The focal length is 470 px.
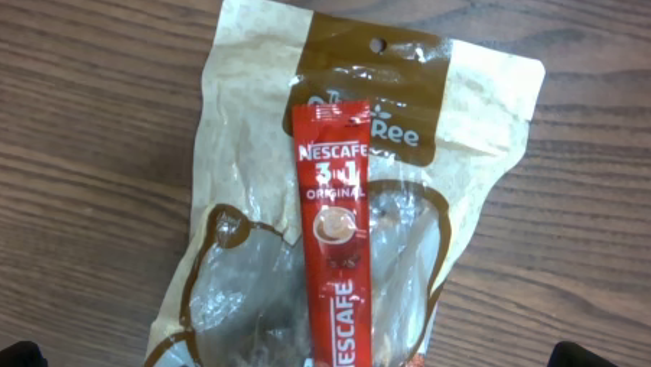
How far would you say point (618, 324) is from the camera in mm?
254

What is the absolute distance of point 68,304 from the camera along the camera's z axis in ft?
0.792

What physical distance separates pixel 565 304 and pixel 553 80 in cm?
11.5

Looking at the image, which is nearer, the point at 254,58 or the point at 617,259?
the point at 254,58

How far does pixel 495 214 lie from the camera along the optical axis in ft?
0.803

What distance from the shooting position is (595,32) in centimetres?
23.7

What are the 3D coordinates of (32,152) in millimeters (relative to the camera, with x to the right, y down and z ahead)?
(-152, -16, 231)

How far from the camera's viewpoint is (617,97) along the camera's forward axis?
24.0 cm

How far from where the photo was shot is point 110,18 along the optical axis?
226mm

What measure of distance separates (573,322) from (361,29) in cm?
18.7

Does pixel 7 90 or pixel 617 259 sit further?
pixel 617 259

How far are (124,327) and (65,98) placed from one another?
0.124 meters

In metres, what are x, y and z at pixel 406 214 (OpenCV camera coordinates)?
(0.036, 0.014, 0.219)

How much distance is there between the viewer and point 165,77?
0.230 meters

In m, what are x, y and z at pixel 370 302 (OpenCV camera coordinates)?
(0.020, 0.054, 0.213)

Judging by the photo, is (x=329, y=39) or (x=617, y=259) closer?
(x=329, y=39)

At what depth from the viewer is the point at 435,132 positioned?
8.66 inches

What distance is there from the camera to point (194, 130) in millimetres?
234

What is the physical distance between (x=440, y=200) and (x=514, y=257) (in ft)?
0.192

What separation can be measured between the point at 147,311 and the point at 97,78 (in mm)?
124

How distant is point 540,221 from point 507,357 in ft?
0.246
